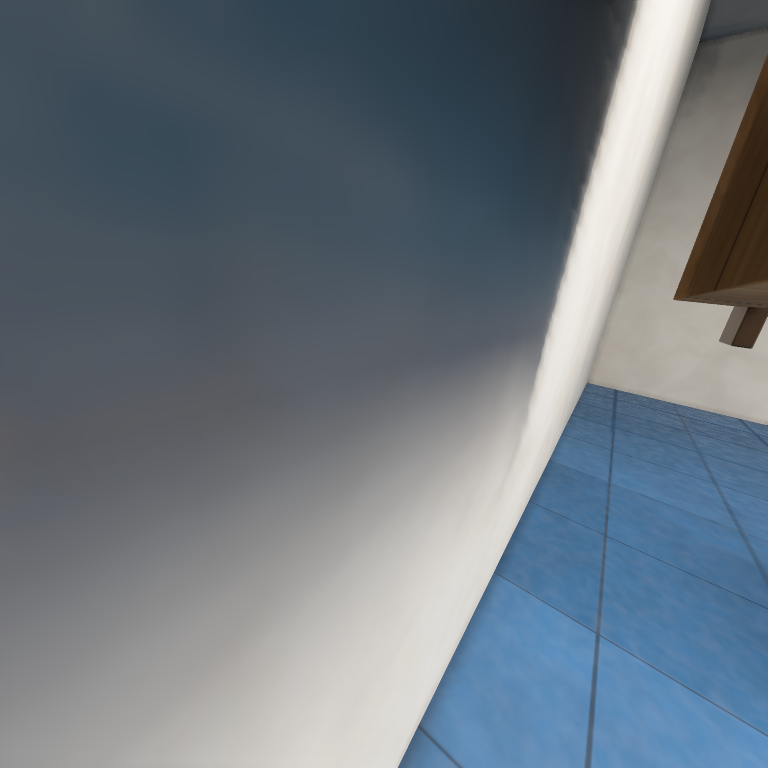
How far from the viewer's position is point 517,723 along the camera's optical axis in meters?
0.692

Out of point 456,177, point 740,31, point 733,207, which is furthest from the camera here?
point 740,31

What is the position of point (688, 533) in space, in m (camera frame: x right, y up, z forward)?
(1.312, -0.644, 1.367)

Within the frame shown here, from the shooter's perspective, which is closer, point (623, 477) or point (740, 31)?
point (623, 477)

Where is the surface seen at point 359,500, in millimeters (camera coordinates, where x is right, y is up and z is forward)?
(-16, -78, 212)

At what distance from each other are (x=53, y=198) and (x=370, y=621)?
342mm

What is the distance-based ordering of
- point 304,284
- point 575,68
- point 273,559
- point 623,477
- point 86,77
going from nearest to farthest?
point 86,77 → point 304,284 → point 273,559 → point 575,68 → point 623,477

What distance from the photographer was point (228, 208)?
9.8 centimetres

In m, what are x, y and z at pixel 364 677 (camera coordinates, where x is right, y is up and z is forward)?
(-0.019, -0.292, 0.316)

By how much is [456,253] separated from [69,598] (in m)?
0.250

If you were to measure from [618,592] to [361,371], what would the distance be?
135.7 cm

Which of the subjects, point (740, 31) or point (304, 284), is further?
point (740, 31)

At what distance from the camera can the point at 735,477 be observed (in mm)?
1914

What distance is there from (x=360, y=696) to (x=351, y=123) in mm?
464

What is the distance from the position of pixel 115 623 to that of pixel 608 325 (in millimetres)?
4422

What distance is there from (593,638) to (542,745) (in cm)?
34.3

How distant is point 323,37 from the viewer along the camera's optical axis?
0.351 feet

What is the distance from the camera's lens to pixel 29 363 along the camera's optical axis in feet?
0.240

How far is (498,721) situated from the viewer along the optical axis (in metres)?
0.691

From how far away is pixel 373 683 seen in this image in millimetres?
345

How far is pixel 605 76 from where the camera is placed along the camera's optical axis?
17.09 inches

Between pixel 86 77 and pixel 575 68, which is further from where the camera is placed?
pixel 575 68

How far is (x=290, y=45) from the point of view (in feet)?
0.326
